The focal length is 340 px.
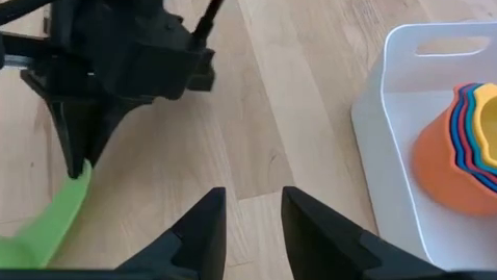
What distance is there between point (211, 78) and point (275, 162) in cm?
8.4

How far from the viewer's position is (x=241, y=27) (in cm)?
32.8

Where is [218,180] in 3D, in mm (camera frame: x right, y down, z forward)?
(-24, 32, 264)

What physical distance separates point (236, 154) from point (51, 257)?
152mm

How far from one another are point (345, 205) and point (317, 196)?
22mm

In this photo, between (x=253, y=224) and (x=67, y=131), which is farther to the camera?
(x=253, y=224)

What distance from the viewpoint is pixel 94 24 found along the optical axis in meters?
0.17

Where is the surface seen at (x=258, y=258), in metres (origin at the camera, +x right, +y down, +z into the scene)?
(0.007, 0.086, 0.244)

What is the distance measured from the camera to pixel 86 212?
242 mm

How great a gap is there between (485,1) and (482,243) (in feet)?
0.85

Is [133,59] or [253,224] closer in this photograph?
[133,59]

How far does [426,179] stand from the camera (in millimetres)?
260

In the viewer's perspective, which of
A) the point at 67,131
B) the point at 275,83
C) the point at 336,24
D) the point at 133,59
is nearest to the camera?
the point at 133,59

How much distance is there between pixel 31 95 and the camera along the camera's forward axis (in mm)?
274

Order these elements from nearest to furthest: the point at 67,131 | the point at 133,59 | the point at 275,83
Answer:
the point at 133,59 → the point at 67,131 → the point at 275,83

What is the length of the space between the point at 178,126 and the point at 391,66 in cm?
17.8

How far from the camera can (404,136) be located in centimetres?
29.8

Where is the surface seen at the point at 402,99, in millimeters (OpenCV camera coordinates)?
(136, -36, 311)

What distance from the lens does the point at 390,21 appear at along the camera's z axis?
1.155 feet

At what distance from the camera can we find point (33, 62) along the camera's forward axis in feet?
0.57

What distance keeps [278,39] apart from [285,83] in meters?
0.05

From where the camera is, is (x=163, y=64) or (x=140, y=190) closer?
(x=163, y=64)

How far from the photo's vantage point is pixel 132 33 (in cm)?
15.2
